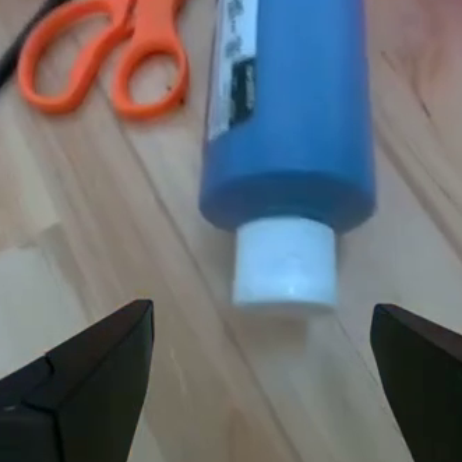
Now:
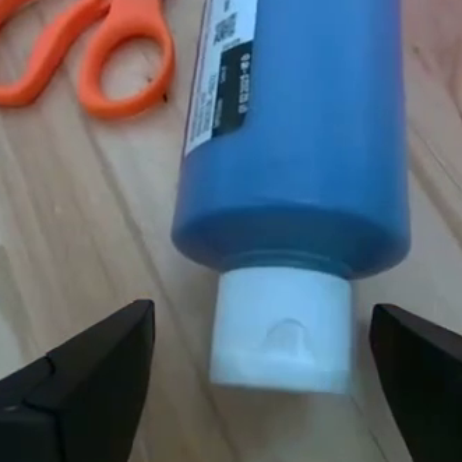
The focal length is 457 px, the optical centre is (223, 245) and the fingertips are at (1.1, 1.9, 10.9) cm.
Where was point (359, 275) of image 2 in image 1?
[342, 227]
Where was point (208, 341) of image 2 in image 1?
[230, 278]
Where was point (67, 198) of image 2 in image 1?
[108, 185]
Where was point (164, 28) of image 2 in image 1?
[178, 45]
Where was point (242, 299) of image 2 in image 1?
[255, 243]
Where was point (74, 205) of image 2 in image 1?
[114, 190]
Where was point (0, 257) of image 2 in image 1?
[59, 232]
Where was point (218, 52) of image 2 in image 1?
[229, 65]
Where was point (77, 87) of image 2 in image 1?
[110, 95]
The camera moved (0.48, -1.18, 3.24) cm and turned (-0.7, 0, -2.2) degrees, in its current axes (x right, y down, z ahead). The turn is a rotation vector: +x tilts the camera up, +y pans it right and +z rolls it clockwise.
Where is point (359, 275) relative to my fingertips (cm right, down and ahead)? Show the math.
In image 1: (342, 227)
Lens distortion: small
Without the rotation = (342, 227) rotated by (0.7, 0, 2.2) degrees = (343, 226)
Disparity in y = 226 − 275 = -49 px
Pixels from centre = 226 − 245 = -19 px
Depth = (focal length × move down − pixels from centre × move ahead) / disparity = (457 × (-1.18) − (-19) × 3.24) / (-49) = (-539.26 − (-61.56)) / (-49) = -477.7 / (-49) = 9.7 cm
Right of the camera = (x − centre x) × depth / focal length = (359 − 223) × 9.7 / 457 = 2.9 cm
Down from the camera = (y − centre y) × depth / focal length = (275 − 245) × 9.7 / 457 = 0.6 cm
From the fingertips = (right, down, depth) − fingertips = (2.9, 0.6, 9.7) − (1.1, 1.9, 10.9) = (1.8, -1.3, -1.2) cm
Between the fingers? maybe
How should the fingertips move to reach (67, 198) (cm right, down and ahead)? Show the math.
In image 1: (108, 185)
Lens distortion: small
Without the rotation = (108, 185) rotated by (0.7, 0, 2.2) degrees = (110, 175)
Disparity in x = 110 − 67 = 43 px
Pixels from centre = 110 − 223 = -113 px
Depth = (focal length × move right − pixels from centre × move ahead) / disparity = (457 × 0.48 − (-113) × 3.24) / 43 = (219.36 − (-366.12)) / 43 = 585.48 / 43 = 13.6 cm
Right of the camera = (x − centre x) × depth / focal length = (67 − 223) × 13.6 / 457 = -4.6 cm
Down from the camera = (y − centre y) × depth / focal length = (198 − 245) × 13.6 / 457 = -1.4 cm
From the fingertips = (right, down, depth) − fingertips = (-4.6, -1.4, 13.6) − (1.1, 1.9, 10.9) = (-5.7, -3.3, 2.7) cm
Between the fingers? no
